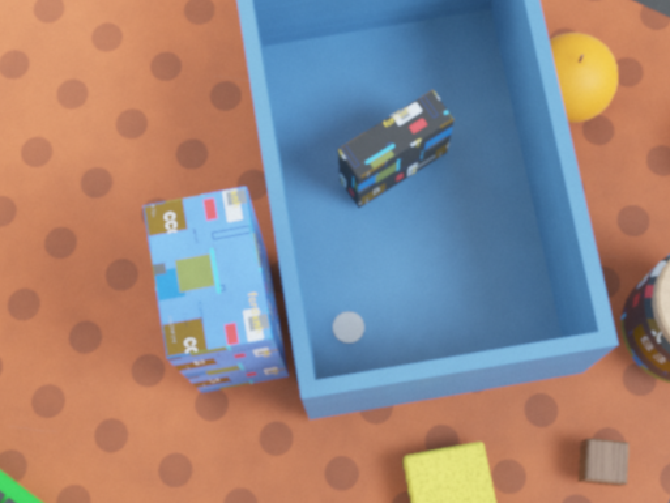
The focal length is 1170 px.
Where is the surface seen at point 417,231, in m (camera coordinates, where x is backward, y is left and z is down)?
(-0.871, -0.061, -0.015)

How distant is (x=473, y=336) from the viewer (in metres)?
0.850

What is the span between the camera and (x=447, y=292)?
0.859m

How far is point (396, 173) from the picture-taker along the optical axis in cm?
85.0

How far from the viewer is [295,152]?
34.96 inches

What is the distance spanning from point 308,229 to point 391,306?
0.084 m

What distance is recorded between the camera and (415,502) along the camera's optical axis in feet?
2.618

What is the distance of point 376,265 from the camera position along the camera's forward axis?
2.837ft

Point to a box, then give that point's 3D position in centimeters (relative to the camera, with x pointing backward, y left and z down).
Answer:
(395, 149), at (-81.0, -4.1, -7.0)

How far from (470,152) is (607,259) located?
129mm

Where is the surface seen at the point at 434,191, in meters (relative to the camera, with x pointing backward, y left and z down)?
(-0.878, -0.074, -0.045)

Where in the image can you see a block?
[604,461]

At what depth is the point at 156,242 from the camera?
712 mm

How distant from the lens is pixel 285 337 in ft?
2.809
